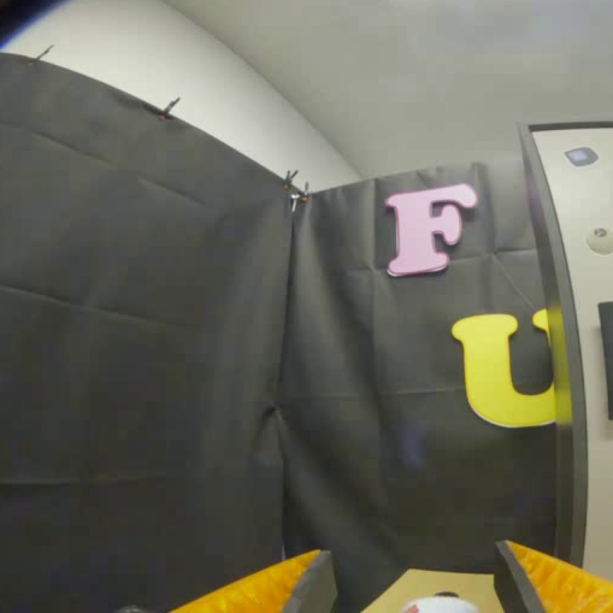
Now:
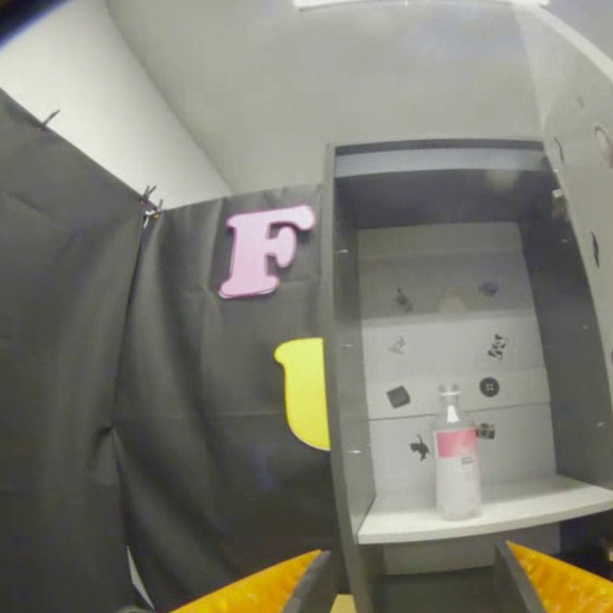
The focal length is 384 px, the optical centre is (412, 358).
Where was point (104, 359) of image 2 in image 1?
[265, 339]
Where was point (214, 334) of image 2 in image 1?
[386, 312]
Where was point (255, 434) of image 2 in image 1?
[431, 412]
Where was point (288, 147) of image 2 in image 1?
[415, 131]
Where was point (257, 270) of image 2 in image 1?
[425, 248]
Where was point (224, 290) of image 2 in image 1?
[392, 269]
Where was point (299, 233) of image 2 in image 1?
[463, 211]
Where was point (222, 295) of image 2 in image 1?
[390, 273]
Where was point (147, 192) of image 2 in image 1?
[289, 176]
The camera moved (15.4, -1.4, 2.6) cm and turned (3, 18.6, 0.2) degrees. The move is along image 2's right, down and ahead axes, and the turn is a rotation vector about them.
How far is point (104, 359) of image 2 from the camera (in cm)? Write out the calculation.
In image 1: (265, 339)
Lens distortion: too large to triangulate
Depth by eye: about 91.6 cm
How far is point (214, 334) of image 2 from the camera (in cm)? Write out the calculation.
In image 1: (386, 312)
Lens distortion: too large to triangulate
Depth by eye: about 103.4 cm
